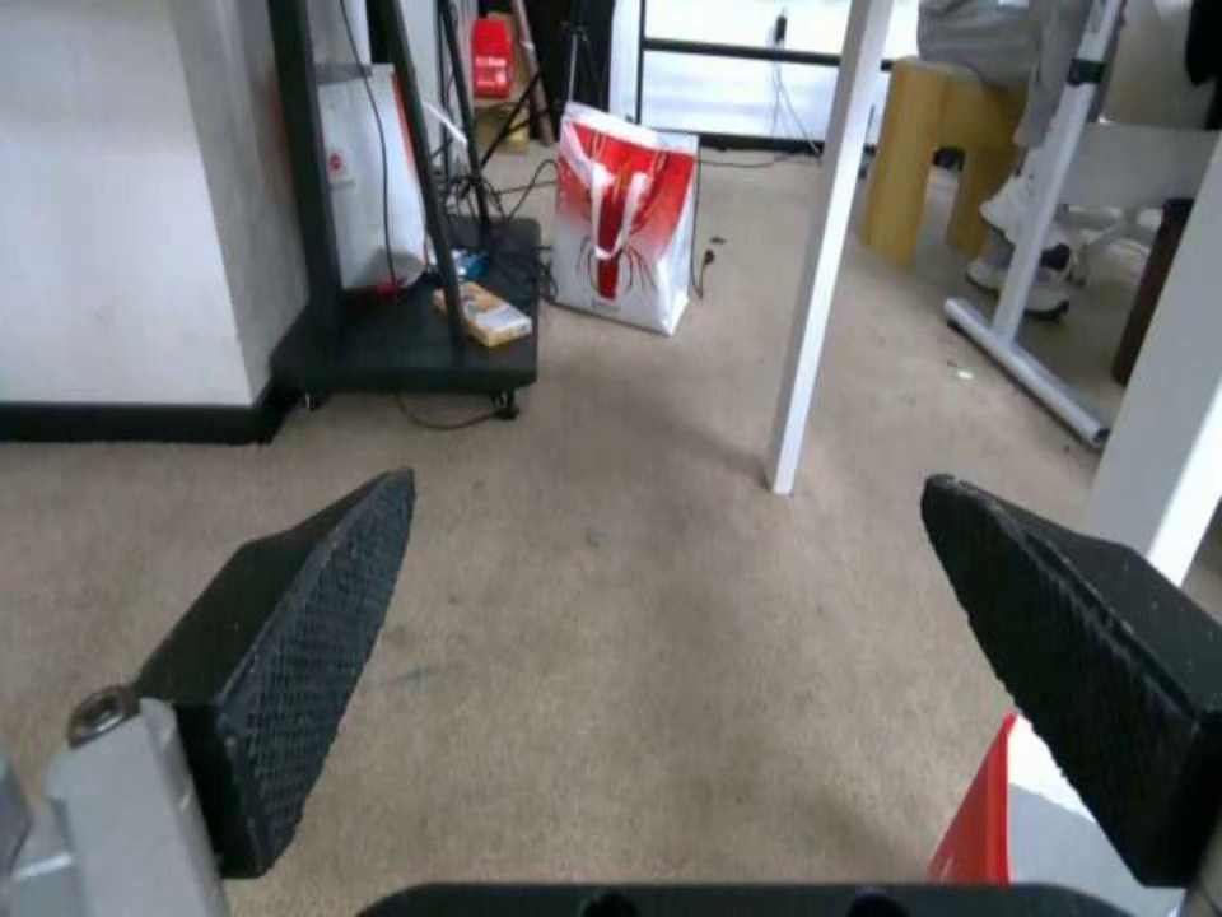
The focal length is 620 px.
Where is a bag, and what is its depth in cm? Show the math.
Location: (625, 199)
Opposite edges: (557, 215), (693, 223)
Span in the image = sqrt((693 - 557)^2 + (223 - 215)^2) = 136 px
True span: about 28.9 cm
Depth = focal length * true span / span in the image = 620 * 28.9 / 136 = 131.8 cm
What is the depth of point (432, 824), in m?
0.551
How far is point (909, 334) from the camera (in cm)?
142.7
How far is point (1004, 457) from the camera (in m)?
1.063
